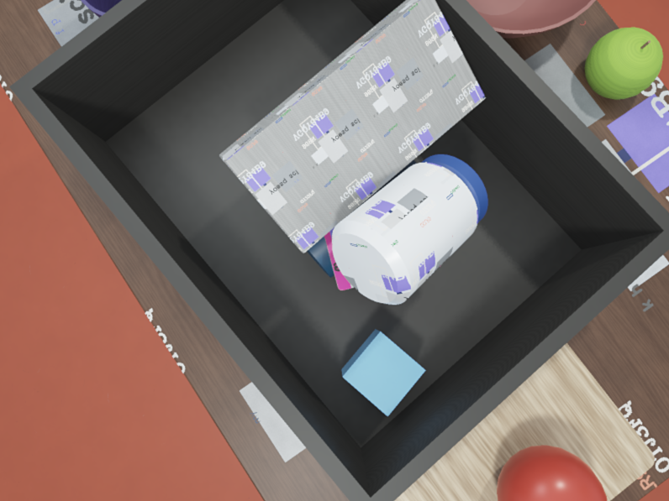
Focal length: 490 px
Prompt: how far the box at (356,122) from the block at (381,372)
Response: ~200 millimeters

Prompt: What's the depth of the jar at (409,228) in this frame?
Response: ~308 millimeters

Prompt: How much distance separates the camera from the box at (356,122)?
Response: ~343 millimeters

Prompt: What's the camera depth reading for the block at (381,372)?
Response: ~404 millimeters

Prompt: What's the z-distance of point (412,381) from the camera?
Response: ~403 millimeters

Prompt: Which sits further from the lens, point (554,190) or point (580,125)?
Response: point (554,190)

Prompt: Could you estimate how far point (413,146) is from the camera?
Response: ~363 millimeters

